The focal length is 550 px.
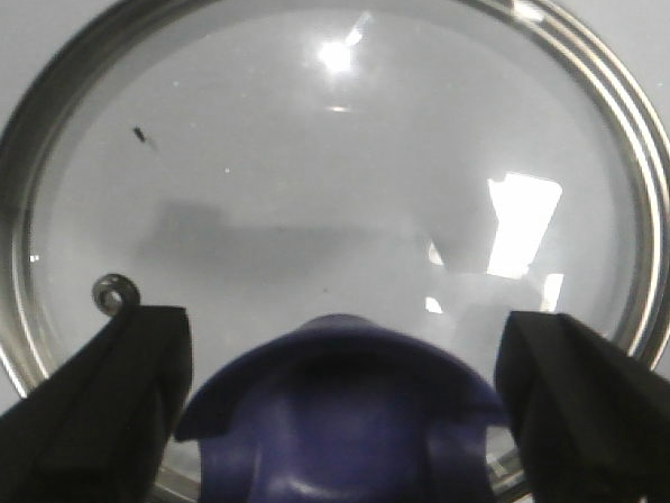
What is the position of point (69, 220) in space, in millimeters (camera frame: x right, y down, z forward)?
(-67, -8, 141)

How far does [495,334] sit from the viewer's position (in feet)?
0.53

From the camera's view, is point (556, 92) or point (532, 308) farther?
point (532, 308)

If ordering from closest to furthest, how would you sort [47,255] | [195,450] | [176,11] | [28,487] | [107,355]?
[28,487] < [107,355] < [176,11] < [47,255] < [195,450]

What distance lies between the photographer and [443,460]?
0.10 metres

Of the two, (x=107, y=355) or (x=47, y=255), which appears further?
(x=47, y=255)

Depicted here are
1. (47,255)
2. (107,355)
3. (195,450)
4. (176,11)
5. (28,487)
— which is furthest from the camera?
(195,450)

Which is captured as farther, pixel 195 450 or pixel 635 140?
pixel 195 450

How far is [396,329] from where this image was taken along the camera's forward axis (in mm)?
162

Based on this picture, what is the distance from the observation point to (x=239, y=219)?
0.14 metres

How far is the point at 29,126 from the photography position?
0.13 m

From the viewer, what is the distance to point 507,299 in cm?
15.8

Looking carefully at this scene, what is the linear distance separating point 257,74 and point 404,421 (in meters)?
0.08

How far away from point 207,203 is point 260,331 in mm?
41

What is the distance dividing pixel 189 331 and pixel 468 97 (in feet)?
0.27

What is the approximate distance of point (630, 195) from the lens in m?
0.14

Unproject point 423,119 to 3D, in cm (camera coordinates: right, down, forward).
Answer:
(2.2, -3.2, 13.3)

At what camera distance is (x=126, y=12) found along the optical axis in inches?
4.63

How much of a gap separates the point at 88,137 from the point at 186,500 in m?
0.11

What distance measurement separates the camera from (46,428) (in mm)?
76

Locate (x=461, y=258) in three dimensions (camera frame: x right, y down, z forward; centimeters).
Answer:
(3.5, 0.2, 15.3)

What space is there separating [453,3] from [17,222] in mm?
118
